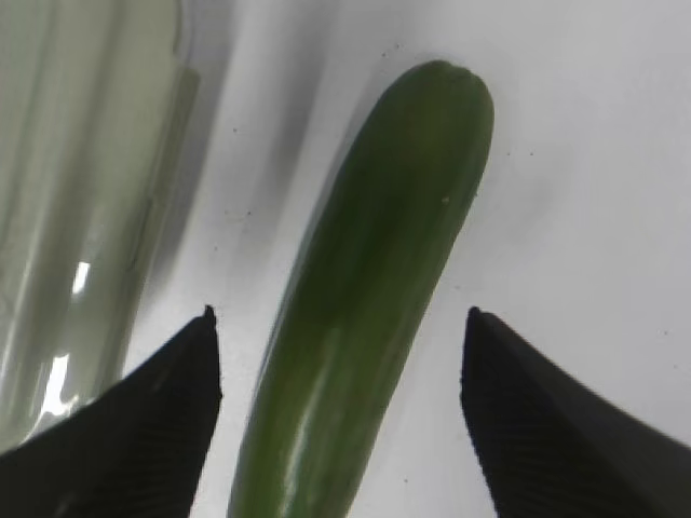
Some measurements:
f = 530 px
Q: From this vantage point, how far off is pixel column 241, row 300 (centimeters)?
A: 18.3 centimeters
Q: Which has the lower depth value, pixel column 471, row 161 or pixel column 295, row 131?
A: pixel column 471, row 161
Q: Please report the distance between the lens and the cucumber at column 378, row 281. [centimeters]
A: 14.6 centimeters
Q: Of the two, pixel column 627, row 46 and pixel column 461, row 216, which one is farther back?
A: pixel column 627, row 46
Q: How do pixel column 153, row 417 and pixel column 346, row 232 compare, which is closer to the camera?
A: pixel column 153, row 417
